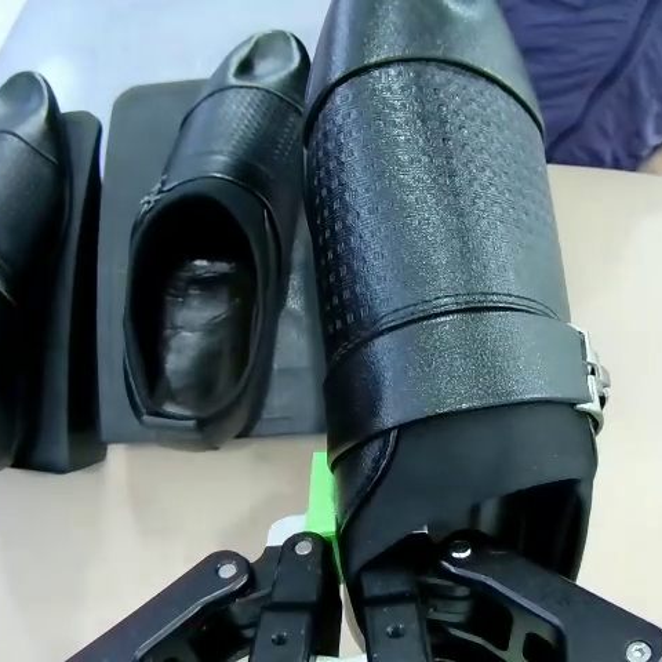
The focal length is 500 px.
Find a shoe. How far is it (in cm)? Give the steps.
Location: (214, 233)
Endpoints: (138, 216), (292, 244)
Span in pixels = sqrt((292 - 138)**2 + (244 - 216)**2) = 157 px
Actual span ~ 7.9 cm
Distance = focal length * actual span / span in pixels = 500 * 7.9 / 157 = 25.2 cm
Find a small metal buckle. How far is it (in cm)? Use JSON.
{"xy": [596, 373], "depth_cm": 10.6}
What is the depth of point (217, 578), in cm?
9.7
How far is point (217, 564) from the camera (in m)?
0.100
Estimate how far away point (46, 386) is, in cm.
27.9
